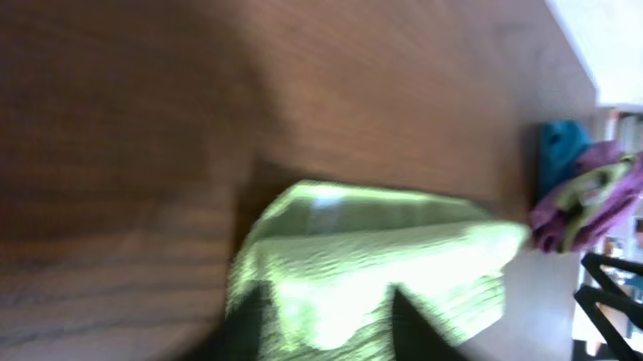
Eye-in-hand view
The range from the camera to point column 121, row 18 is 101 millimetres.
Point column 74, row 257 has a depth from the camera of 98 millimetres.
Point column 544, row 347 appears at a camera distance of 601 millimetres.
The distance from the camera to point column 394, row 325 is 69 millimetres.
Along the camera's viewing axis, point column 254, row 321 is 75 millimetres out.
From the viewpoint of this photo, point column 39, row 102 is 90 millimetres away.
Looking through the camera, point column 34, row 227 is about 91 millimetres away.
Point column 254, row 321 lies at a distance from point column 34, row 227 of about 70 millimetres.
